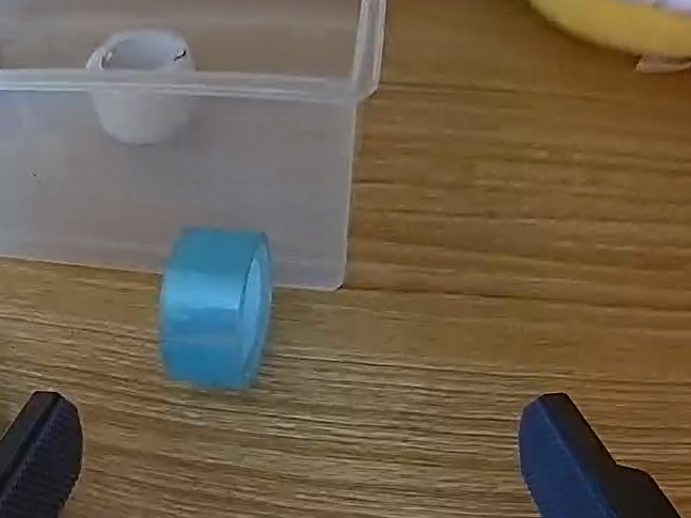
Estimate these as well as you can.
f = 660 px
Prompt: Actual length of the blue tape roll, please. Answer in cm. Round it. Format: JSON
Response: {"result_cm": 4}

